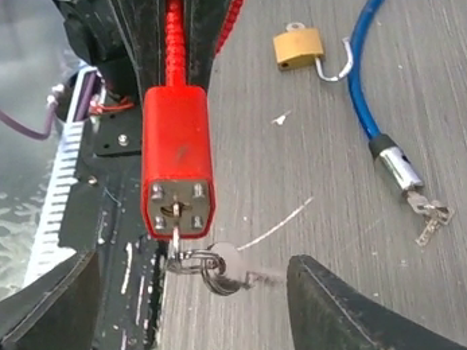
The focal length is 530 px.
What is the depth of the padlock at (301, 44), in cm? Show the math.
Real size ~ 4.8 cm
Opposite edges: (275, 50), (321, 40)
Size in the image = sqrt((321 - 275)**2 + (50 - 40)**2) = 47 px
Distance = focal length * real size / size in the image = 530 * 4.8 / 47 = 54.1 cm
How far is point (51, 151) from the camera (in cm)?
57.5
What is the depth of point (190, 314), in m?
0.435
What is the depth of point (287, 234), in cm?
45.0
